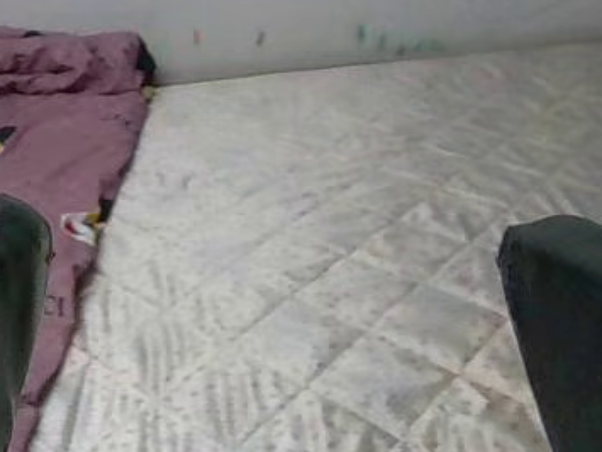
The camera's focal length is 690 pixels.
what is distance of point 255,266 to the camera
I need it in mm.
794
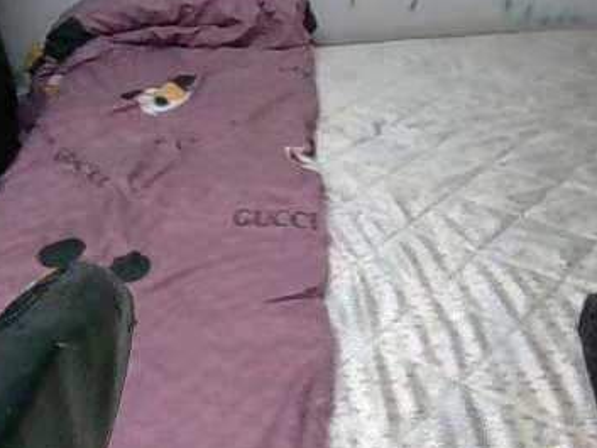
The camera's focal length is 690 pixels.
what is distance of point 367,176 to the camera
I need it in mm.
928
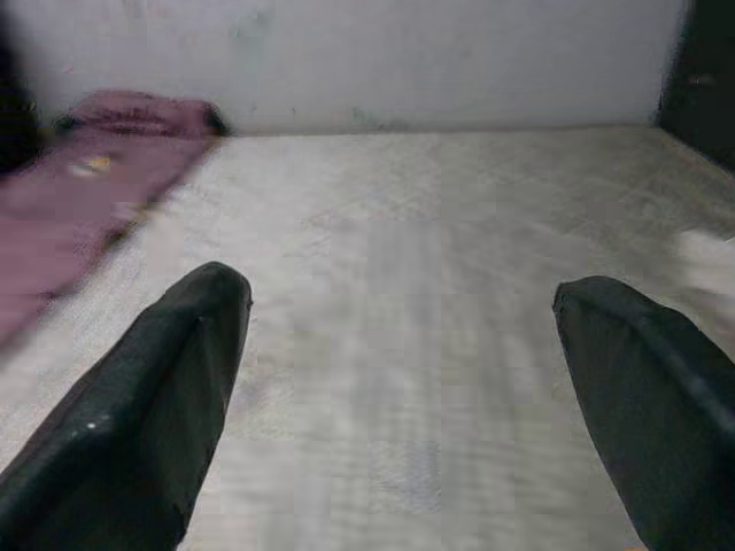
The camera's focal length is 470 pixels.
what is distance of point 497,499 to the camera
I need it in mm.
461
